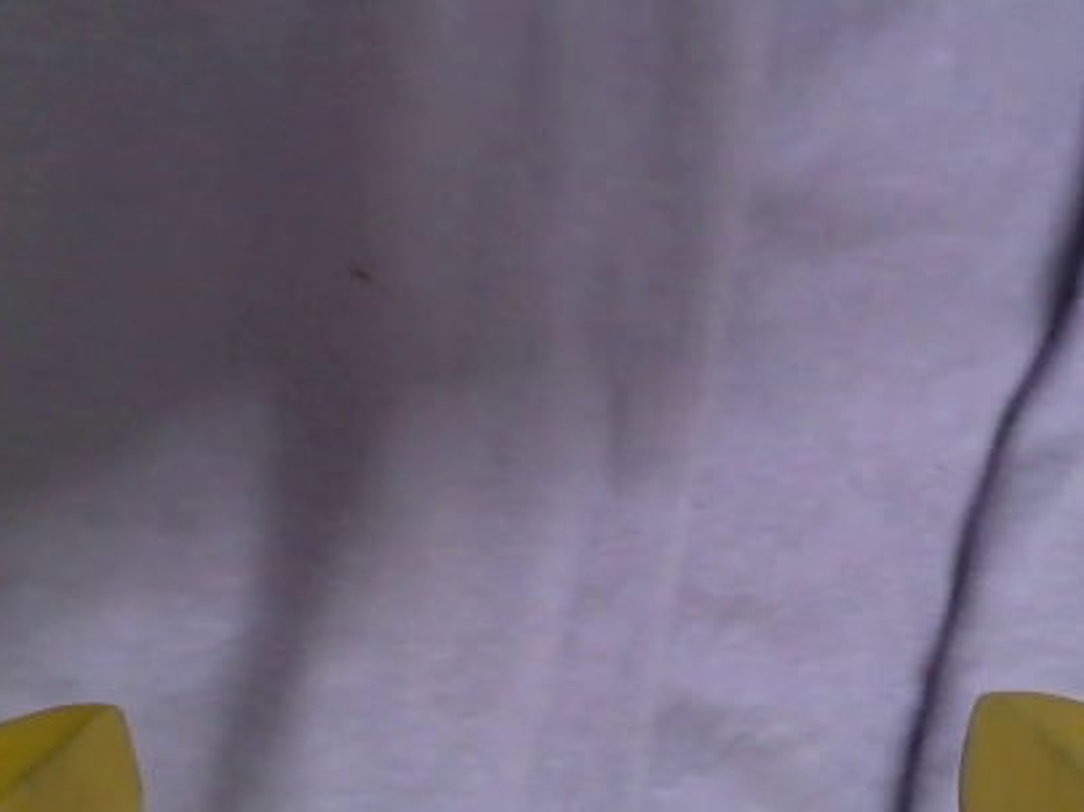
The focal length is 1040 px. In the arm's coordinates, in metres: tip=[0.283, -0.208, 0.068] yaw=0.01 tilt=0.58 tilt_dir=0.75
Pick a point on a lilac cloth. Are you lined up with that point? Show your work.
Lilac cloth: at (570, 271)
Where the gripper would land: (375, 595)
Gap right in the image ≈ 0.029 m
Gap up in the image ≈ 0.044 m
Image right, in the arm's axes = (cos(yaw), sin(yaw)) = (cos(0.01), sin(0.01)) = (1.000, 0.010)
Image up, in the arm's axes = (-sin(yaw), cos(yaw)) = (-0.010, 1.000)
Move = gap right × image right + gap up × image up = 0.029 × (1.000, 0.010) + 0.044 × (-0.010, 1.000) = (0.029, 0.044) m
Goal = tip + move = (0.283, -0.208) + (0.029, 0.044) = (0.312, -0.164) m
Distance to move = √(0.029² + 0.044²) = 0.053 m
Lined up (within 0.02 m)? 0.053 ≥ 0.02, so no
